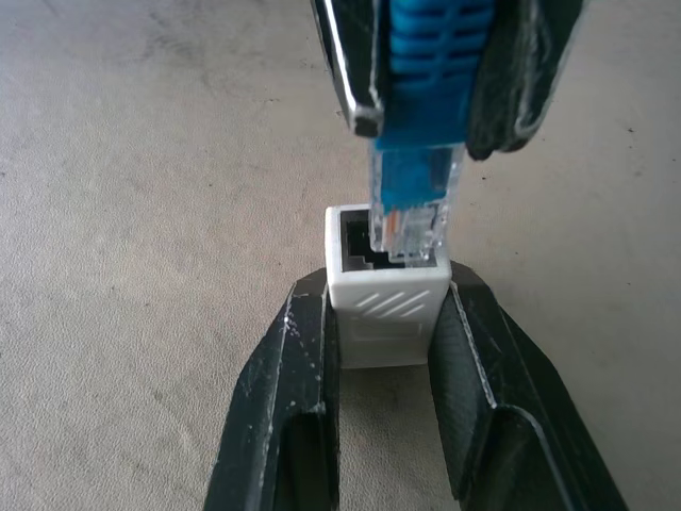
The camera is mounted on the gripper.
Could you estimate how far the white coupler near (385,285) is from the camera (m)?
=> 0.07
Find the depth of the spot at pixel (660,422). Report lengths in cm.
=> 9
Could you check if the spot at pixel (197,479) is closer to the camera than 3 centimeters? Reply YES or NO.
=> NO
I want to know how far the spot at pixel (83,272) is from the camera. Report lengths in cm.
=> 10
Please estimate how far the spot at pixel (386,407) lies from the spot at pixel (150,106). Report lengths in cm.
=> 11
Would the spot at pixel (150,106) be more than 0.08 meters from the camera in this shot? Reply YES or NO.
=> YES
